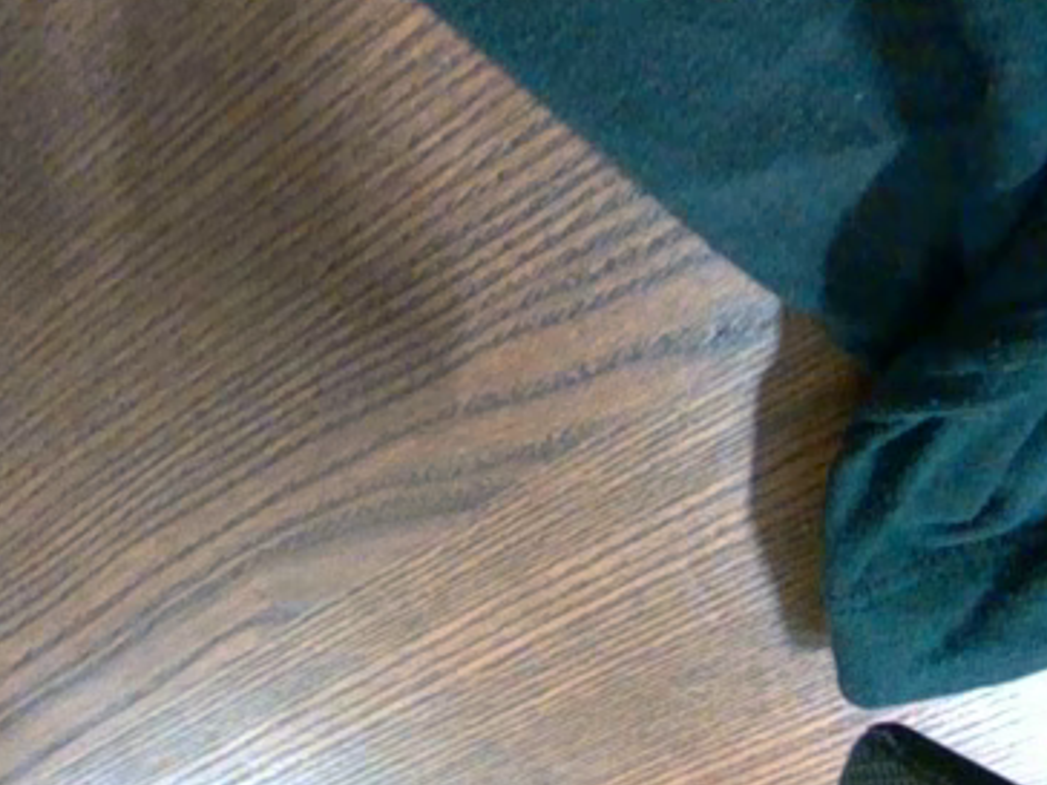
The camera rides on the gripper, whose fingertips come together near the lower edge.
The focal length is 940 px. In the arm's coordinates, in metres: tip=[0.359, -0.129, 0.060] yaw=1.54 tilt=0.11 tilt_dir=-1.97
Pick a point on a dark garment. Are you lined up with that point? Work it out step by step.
Dark garment: at (976, 113)
Where the gripper would land: (448, 477)
Offset right in the picture ≈ 0.064 m
Offset up in the picture ≈ 0.061 m
Picture right, in the arm's axes = (cos(yaw), sin(yaw)) = (cos(1.54), sin(1.54)) = (0.031, 1.000)
Picture up, in the arm's axes = (-sin(yaw), cos(yaw)) = (-1.000, 0.031)
Move = offset right * picture right + offset up * picture up = 0.064 * (0.031, 1.000) + 0.061 * (-1.000, 0.031) = (-0.059, 0.066) m
Target = tip + move = (0.359, -0.129) + (-0.059, 0.066) = (0.300, -0.063) m
Length of the move = sqrt((-0.059)^2 + 0.066^2) = 0.089 m
Lined up (within 0.02 m)? 0.089 >= 0.02, so no
